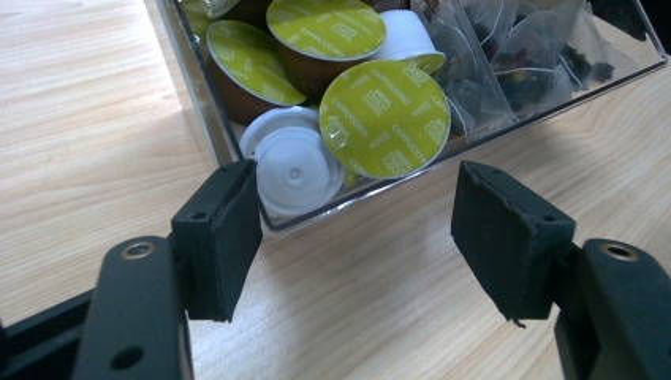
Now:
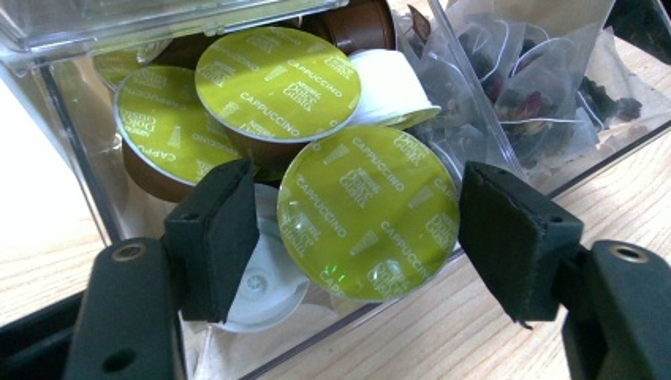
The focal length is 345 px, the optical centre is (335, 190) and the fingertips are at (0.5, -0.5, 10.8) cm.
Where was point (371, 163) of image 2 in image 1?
[385, 86]
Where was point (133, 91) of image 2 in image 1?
[218, 32]
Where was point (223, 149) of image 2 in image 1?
[280, 80]
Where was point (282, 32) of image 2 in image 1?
out of view
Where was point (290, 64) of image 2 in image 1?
[333, 12]
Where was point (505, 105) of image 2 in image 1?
[499, 62]
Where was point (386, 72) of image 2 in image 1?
[404, 25]
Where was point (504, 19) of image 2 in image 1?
out of view
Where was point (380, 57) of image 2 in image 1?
[399, 15]
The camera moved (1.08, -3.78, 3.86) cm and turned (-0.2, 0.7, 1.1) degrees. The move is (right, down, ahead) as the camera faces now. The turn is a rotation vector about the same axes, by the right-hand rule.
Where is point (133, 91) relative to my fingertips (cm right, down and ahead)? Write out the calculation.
Match in image 1: (218, 32)
Lens distortion: small
Without the rotation = (218, 32) rotated by (0.2, -0.7, -1.1) degrees = (210, 32)
Shift in x = 210 - 133 = 77 px
Pixels from centre = 210 - 335 = -125 px
Depth = (focal length × move right - pixels from centre × move ahead) / shift = (345 × 1.08 - (-125) × 3.86) / 77 = (372.6 - (-482.5)) / 77 = 855.1 / 77 = 11.1 cm
Right of the camera = (x - centre x) × depth / focal length = (133 - 335) × 11.1 / 345 = -6.5 cm
Down from the camera = (y - centre y) × depth / focal length = (91 - 190) × 11.1 / 345 = -3.2 cm
Offset = (right, down, depth) - fingertips = (-6.5, -3.2, 11.1) - (0.5, -0.5, 10.8) = (-7.0, -2.7, 0.3) cm
Between the fingers? no
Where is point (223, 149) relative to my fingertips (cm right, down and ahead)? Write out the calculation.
Match in image 1: (280, 80)
Lens distortion: small
Without the rotation = (280, 80) rotated by (0.2, -0.7, -1.1) degrees = (273, 80)
Shift in y = 80 - 149 = -69 px
Pixels from centre = 80 - 190 = -110 px
Depth = (focal length × move down - pixels from centre × move ahead) / shift = (345 × (-3.78) - (-110) × 3.86) / (-69) = (-1304.1 - (-424.6)) / (-69) = -879.5 / (-69) = 12.7 cm
Right of the camera = (x - centre x) × depth / focal length = (223 - 335) × 12.7 / 345 = -4.1 cm
Down from the camera = (y - centre y) × depth / focal length = (149 - 190) × 12.7 / 345 = -1.5 cm
Offset = (right, down, depth) - fingertips = (-4.1, -1.5, 12.7) - (0.5, -0.5, 10.8) = (-4.6, -1.0, 1.9) cm
Between the fingers? no
